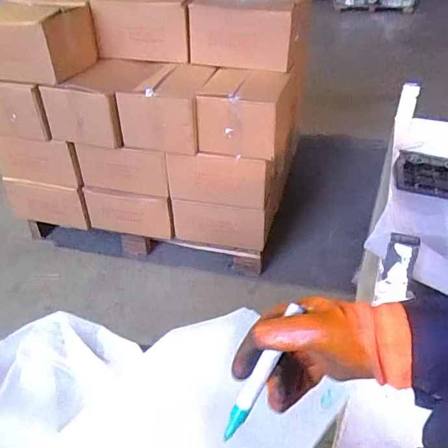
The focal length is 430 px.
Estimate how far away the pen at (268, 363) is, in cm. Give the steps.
Edges: (298, 304), (224, 439)
Real size across the line of sight ≈ 13.5 cm
Apparent size = √((298 − 224)² + (439 − 304)²) = 154 px
Depth = focal length × real size ÷ apparent size = 430 × 13.5 ÷ 154 = 37.7 cm
